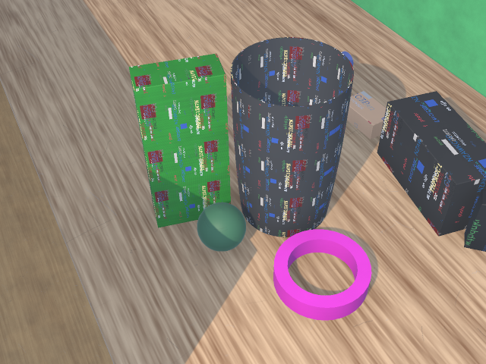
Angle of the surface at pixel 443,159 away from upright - 89 degrees
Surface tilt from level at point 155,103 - 90 degrees
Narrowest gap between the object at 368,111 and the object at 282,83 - 0.120 metres
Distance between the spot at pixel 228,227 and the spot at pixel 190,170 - 0.077 metres
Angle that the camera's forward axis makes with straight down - 45 degrees
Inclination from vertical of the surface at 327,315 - 0 degrees
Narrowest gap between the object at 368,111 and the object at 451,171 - 0.028 metres
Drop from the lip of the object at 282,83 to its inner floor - 0.198 metres
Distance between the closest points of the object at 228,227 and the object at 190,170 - 0.014 metres
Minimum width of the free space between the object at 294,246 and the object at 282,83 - 0.011 metres
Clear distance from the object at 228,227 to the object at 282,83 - 0.013 metres
